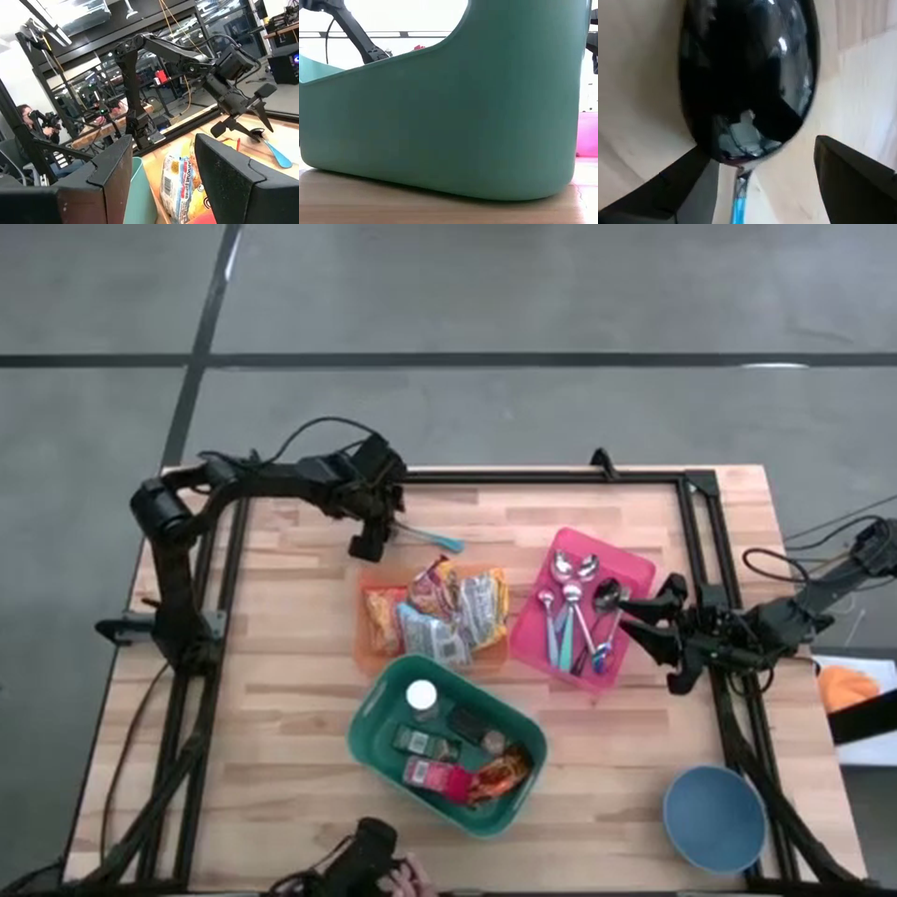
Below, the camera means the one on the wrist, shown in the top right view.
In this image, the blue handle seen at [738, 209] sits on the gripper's left.
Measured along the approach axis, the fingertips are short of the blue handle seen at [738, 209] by 1.2 cm.
